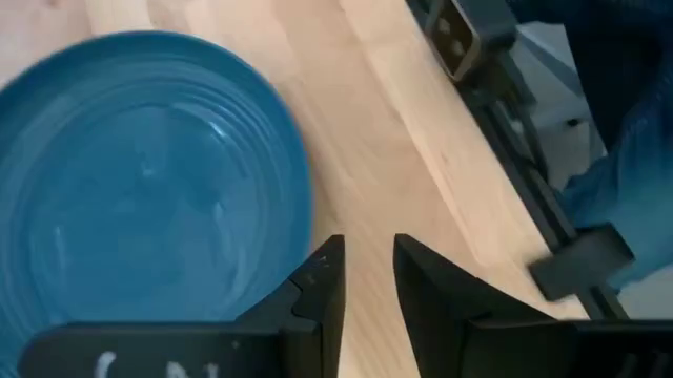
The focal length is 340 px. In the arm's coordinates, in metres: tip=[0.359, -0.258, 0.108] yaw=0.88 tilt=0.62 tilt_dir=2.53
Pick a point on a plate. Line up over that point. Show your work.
Plate: at (155, 184)
Going straight down, the gripper lands at: (365, 268)
Error right in the image ≈ -0.145 m
Error up in the image ≈ 0.058 m
Image right, in the arm's axes = (cos(yaw), sin(yaw)) = (cos(0.88), sin(0.88)) = (0.637, 0.771)
Image up, in the arm's axes = (-sin(yaw), cos(yaw)) = (-0.771, 0.637)
Move = error right × image right + error up × image up = -0.145 × (0.637, 0.771) + 0.058 × (-0.771, 0.637) = (-0.137, -0.075) m
Target = tip + move = (0.359, -0.258) + (-0.137, -0.075) = (0.222, -0.333) m
Length of the move = √((-0.137)² + (-0.075)²) = 0.156 m
Lined up before the move (within 0.02 m)? 0.156 ≥ 0.02, so no
